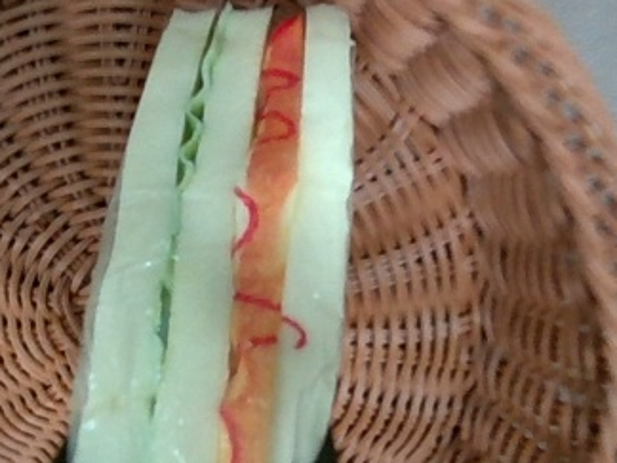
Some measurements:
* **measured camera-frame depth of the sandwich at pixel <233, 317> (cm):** 14.3
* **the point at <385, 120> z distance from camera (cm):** 20.8
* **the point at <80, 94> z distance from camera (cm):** 21.4
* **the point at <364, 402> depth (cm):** 23.6
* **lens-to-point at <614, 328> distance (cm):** 18.9
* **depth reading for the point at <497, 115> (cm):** 18.7
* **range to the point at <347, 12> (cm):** 18.6
